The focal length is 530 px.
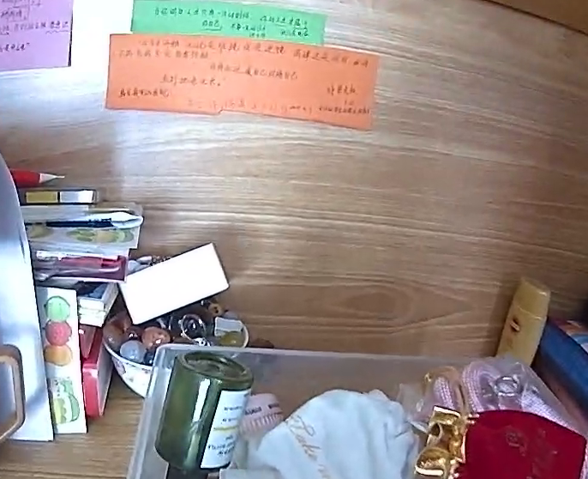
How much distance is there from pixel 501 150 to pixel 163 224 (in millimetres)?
303

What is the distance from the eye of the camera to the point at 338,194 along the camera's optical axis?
43.7 centimetres

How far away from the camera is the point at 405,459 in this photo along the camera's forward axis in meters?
0.240

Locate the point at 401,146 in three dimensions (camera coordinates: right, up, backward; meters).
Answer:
(0.090, 0.080, -0.435)

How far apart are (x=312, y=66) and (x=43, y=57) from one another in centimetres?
20.6

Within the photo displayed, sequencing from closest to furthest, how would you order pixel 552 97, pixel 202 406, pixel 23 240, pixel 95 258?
1. pixel 202 406
2. pixel 23 240
3. pixel 95 258
4. pixel 552 97

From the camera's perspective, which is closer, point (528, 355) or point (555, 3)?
point (555, 3)

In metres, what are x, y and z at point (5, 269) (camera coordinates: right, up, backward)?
(-0.166, -0.011, -0.273)

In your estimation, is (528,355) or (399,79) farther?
(528,355)

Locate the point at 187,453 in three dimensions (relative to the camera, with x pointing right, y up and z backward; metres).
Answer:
(-0.051, -0.101, -0.233)

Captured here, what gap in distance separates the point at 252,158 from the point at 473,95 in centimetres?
19.9

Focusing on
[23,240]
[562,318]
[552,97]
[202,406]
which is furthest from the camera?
[562,318]

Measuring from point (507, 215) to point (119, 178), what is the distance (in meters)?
0.343

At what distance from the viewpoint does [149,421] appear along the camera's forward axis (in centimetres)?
24.3

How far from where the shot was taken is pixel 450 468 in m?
0.221

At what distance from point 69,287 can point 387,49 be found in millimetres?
301

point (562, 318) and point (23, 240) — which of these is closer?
point (23, 240)

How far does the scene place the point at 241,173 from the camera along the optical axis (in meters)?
0.418

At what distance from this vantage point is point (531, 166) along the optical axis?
0.460 meters

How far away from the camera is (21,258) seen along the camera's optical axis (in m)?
0.272

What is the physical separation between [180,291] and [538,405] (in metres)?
0.246

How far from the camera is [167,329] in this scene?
14.33 inches

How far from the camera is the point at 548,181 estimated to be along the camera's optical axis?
466mm
